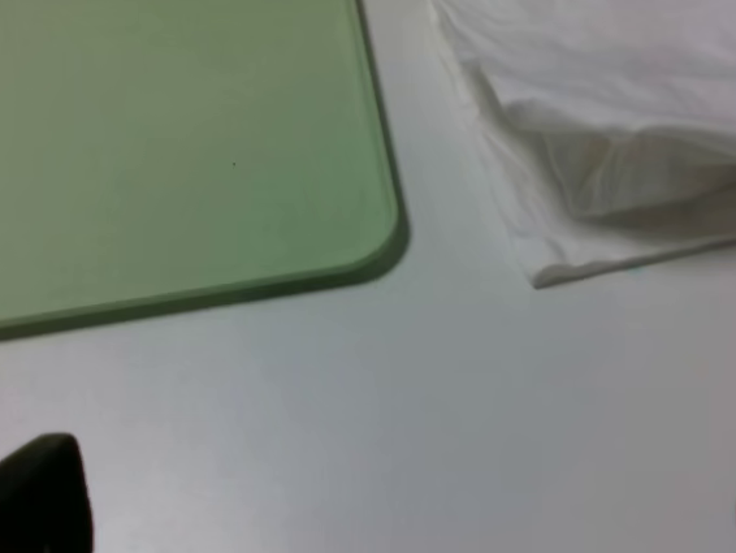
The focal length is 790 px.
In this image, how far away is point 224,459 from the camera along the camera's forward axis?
0.363 metres

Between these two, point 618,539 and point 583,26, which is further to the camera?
point 583,26

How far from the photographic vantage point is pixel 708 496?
104mm

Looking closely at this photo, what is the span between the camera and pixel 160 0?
1.691ft

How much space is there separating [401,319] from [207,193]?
0.132 m

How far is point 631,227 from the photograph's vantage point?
1.299 ft

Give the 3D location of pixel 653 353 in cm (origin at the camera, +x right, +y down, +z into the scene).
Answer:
(13.4, 3.6, 36.8)

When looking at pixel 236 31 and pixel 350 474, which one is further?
pixel 236 31

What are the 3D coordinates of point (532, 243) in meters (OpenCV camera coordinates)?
(0.083, -0.016, 0.397)

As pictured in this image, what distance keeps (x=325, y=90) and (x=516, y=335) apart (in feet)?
0.625

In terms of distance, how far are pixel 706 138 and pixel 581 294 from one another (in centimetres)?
9.3

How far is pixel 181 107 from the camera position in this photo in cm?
46.8

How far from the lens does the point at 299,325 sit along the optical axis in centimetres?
39.4

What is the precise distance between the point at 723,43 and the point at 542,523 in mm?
253

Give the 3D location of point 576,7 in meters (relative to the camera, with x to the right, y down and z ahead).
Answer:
(0.127, -0.163, 0.482)

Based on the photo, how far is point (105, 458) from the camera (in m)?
0.364

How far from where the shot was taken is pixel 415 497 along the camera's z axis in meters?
0.347

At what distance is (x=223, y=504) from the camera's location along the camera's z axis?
1.156 feet

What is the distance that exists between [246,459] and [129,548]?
26.3 centimetres

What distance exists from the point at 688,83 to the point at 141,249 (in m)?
0.298
